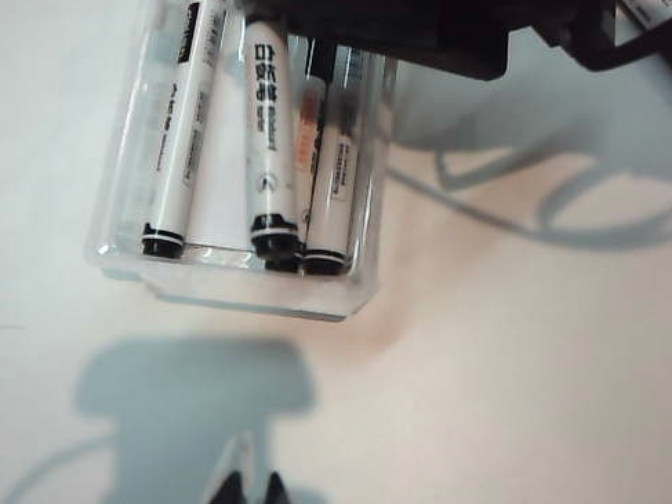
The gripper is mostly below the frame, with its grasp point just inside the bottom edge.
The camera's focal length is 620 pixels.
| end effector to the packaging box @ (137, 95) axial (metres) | 0.196 |
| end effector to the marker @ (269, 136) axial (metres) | 0.144 |
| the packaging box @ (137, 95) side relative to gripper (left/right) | left |
